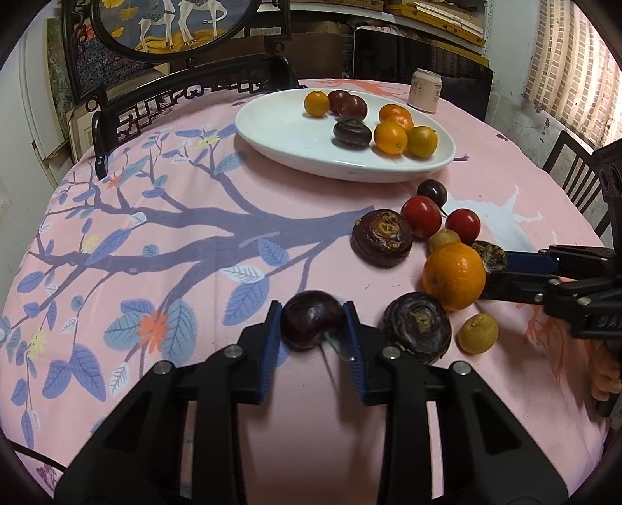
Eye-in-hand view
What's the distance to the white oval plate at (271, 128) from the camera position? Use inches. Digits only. 10.3
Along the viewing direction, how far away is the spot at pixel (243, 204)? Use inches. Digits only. 7.2
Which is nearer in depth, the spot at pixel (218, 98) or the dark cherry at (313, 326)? dark cherry at (313, 326)
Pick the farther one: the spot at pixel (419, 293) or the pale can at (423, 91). pale can at (423, 91)
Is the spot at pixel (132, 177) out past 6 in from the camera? Yes.
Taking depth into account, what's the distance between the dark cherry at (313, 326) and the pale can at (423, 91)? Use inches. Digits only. 19.2
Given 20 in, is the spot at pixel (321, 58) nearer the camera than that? No.
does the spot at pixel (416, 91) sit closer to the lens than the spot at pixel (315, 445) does No.
